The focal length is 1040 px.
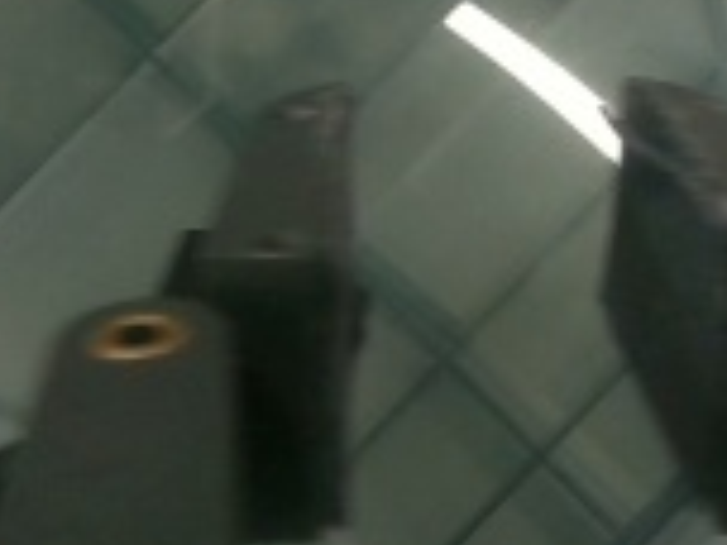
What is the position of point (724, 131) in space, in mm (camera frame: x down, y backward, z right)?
(-13, -90, 32)

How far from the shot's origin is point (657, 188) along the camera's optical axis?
0.291 feet

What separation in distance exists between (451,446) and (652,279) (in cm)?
7.3

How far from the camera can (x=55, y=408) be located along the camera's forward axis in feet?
0.230

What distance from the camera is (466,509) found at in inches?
6.08

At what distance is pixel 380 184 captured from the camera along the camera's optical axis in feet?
0.589

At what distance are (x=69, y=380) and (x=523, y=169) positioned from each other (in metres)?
0.110

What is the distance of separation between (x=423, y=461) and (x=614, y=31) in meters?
0.077

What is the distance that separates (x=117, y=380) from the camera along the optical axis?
0.238 feet

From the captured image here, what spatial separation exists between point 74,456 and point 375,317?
107mm

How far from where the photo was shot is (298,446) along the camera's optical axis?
83 millimetres

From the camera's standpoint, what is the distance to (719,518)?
0.273 feet

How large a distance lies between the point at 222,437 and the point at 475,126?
11.8 centimetres

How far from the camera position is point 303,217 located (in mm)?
84

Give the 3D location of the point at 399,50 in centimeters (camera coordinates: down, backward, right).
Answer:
(-4.0, -18.6, 0.7)

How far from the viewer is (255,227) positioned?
8.3cm

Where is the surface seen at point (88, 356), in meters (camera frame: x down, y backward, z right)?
(0.006, -0.075, -0.019)
